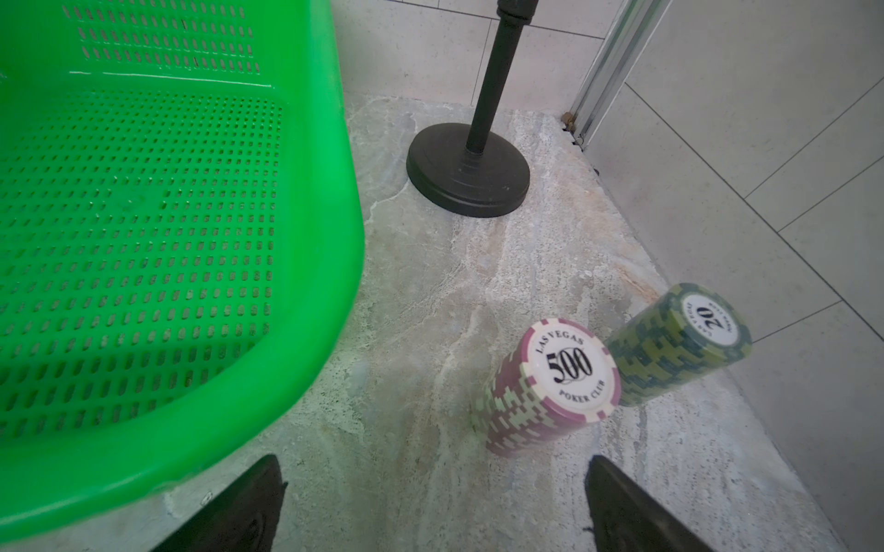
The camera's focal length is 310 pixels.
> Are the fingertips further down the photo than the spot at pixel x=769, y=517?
No.
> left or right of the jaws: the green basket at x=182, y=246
Left.
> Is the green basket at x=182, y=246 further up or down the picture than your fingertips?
Up.
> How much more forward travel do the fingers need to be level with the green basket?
11.9 cm.
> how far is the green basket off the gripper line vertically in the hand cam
Up by 2.7 cm.
